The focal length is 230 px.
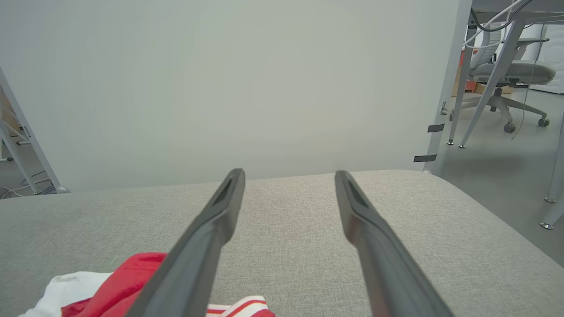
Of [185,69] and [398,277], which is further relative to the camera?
[185,69]

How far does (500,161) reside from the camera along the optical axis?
1.248 meters

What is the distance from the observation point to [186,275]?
0.061m

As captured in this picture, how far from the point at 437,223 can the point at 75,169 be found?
964 millimetres

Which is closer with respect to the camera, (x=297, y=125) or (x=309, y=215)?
(x=309, y=215)

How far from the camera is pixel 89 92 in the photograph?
59.2cm

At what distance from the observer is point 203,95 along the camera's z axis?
23.43 inches

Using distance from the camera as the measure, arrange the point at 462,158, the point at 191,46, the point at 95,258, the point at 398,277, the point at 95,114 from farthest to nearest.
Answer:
the point at 462,158, the point at 95,114, the point at 191,46, the point at 95,258, the point at 398,277

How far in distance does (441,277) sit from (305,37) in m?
0.523

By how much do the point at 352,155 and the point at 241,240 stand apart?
465mm

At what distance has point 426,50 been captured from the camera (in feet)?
1.772

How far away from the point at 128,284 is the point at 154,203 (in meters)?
0.233

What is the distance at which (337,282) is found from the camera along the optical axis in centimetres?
24.1

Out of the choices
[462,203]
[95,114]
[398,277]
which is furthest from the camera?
[95,114]

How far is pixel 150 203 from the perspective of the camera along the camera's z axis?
15.72 inches

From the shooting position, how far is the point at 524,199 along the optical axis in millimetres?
937

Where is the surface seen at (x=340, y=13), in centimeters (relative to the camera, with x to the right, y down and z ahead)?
(13.4, -33.4, 51.0)

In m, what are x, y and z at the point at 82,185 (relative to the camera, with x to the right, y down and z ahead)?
(-0.660, 0.091, 0.728)

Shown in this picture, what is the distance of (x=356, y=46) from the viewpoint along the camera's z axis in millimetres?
540

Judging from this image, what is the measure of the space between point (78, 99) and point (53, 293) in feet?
1.874

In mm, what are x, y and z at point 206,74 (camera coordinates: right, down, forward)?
(-193, -214, 572)

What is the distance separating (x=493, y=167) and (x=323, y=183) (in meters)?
1.314
